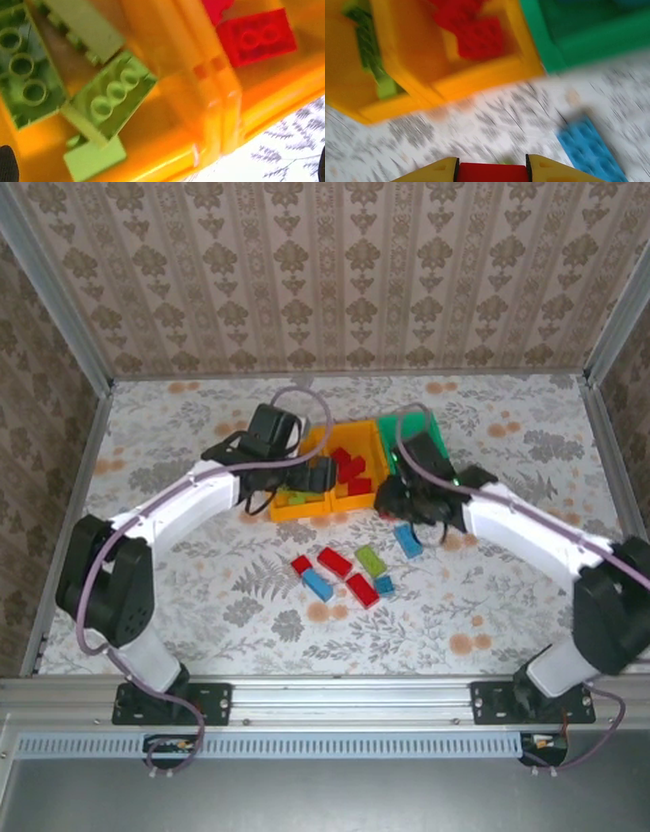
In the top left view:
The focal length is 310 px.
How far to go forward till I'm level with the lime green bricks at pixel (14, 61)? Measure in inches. 3.2 inches
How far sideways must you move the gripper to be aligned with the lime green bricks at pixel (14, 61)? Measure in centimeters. left 8.3 centimeters
